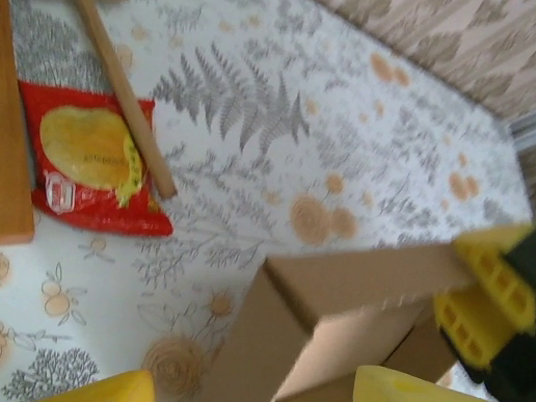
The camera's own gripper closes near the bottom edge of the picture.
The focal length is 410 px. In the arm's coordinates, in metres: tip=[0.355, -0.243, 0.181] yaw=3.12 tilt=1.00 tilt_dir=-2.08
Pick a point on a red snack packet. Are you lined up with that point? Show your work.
Red snack packet: at (94, 161)
Where the gripper would land if lowered straight down: (80, 398)
Error right in the picture ≈ -0.018 m (as if seen from straight overhead; perspective puts the point's pixel right of the landing spot)
Error up in the picture ≈ 0.126 m
Picture right, in the arm's axes = (cos(yaw), sin(yaw)) = (cos(3.12), sin(3.12)) = (-1.000, 0.022)
Picture up, in the arm's axes = (-sin(yaw), cos(yaw)) = (-0.022, -1.000)
Move = error right × picture right + error up × picture up = -0.018 × (-1.000, 0.022) + 0.126 × (-0.022, -1.000) = (0.015, -0.126) m
New position = tip + move = (0.355, -0.243) + (0.015, -0.126) = (0.370, -0.369) m
Distance to move = √(0.015² + (-0.126)²) = 0.127 m
Lined up (within 0.02 m)? 0.127 ≥ 0.02, so no
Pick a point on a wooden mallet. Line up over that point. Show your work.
Wooden mallet: at (125, 89)
Where the gripper would land if lowered straight down: (80, 398)
Error right in the picture ≈ -0.006 m (as if seen from straight overhead; perspective puts the point's pixel right of the landing spot)
Error up in the picture ≈ 0.184 m
Picture right, in the arm's axes = (cos(yaw), sin(yaw)) = (cos(3.12), sin(3.12)) = (-1.000, 0.022)
Picture up, in the arm's axes = (-sin(yaw), cos(yaw)) = (-0.022, -1.000)
Move = error right × picture right + error up × picture up = -0.006 × (-1.000, 0.022) + 0.184 × (-0.022, -1.000) = (0.002, -0.184) m
New position = tip + move = (0.355, -0.243) + (0.002, -0.184) = (0.357, -0.427) m
Distance to move = √(0.002² + (-0.184)²) = 0.184 m
Lined up already (within 0.02 m)? 0.184 ≥ 0.02, so no
